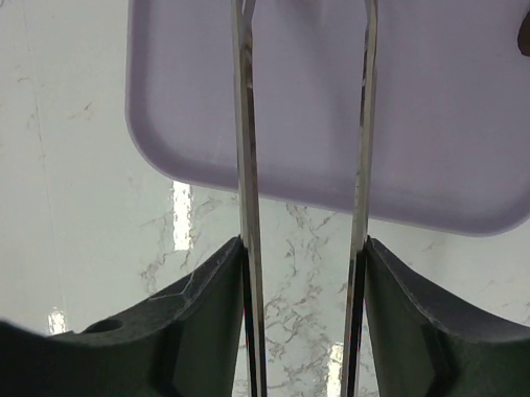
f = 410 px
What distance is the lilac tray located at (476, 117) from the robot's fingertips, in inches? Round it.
About 5 inches.
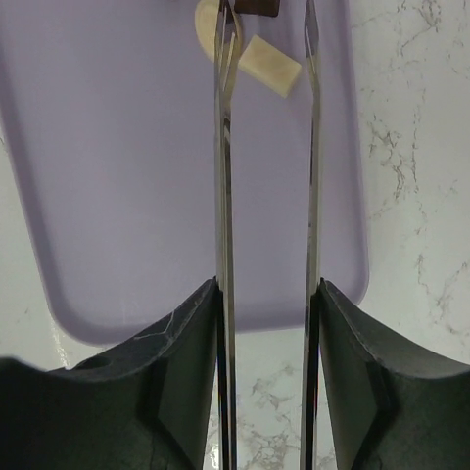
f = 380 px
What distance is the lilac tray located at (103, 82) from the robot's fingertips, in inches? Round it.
About 7 inches.
